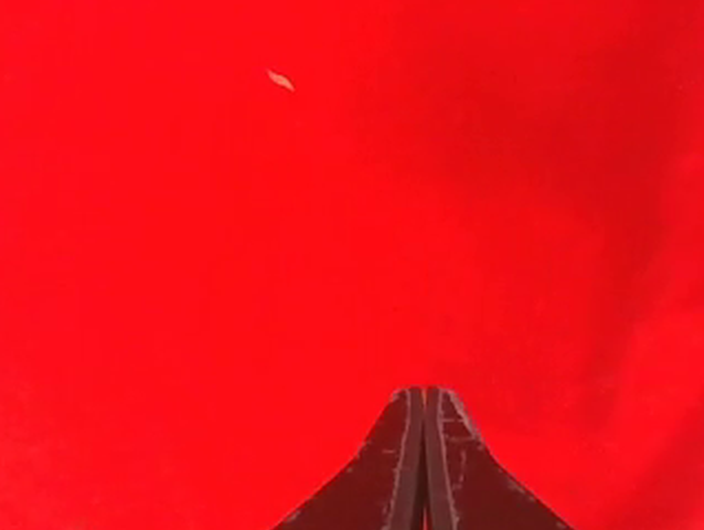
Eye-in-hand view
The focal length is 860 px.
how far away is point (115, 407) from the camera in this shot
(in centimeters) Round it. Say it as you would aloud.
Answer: twenty-seven centimetres
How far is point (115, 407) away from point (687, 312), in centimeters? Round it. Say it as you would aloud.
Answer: seventeen centimetres
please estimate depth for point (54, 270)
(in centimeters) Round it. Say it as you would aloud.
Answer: twenty-six centimetres
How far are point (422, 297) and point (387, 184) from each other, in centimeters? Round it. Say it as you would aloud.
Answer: three centimetres
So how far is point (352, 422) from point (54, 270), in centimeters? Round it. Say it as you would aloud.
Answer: ten centimetres
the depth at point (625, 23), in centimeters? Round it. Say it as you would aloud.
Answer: twenty-one centimetres
